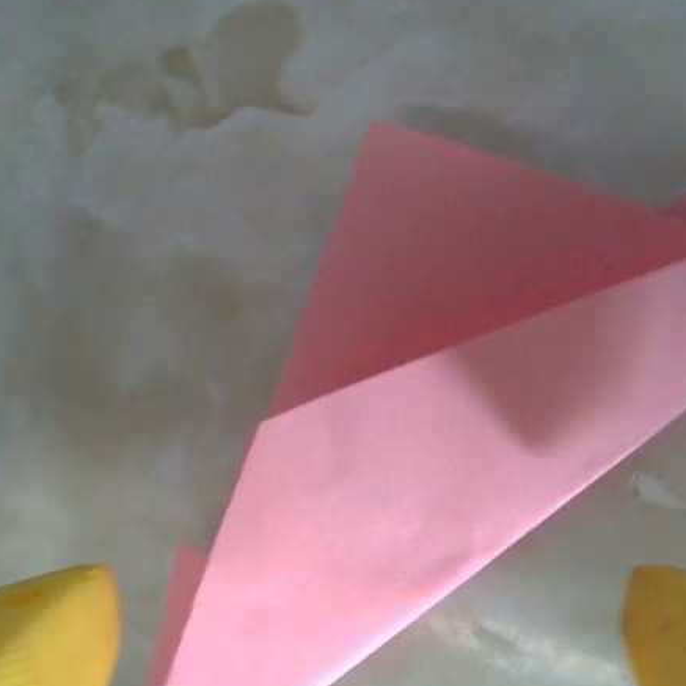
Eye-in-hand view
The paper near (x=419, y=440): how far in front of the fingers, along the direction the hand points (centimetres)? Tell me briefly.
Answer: 2.1 cm forward.
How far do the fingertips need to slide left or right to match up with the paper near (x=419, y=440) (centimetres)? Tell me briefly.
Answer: Approximately 0.8 cm right.
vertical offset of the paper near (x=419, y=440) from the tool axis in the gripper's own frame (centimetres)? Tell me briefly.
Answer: Around 1.5 cm up, I think.
